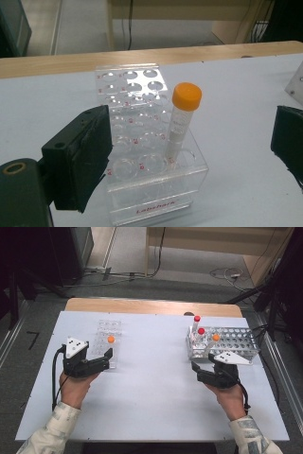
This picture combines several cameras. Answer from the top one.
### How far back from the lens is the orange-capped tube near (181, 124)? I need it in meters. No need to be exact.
0.16 meters

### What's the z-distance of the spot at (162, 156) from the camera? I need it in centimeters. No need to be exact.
17 centimeters

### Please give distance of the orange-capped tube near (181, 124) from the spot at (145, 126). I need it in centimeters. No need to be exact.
4 centimeters

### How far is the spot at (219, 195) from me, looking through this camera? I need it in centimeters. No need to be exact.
22 centimeters

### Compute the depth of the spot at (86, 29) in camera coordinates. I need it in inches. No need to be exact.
82 inches

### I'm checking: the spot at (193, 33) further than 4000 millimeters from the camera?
no

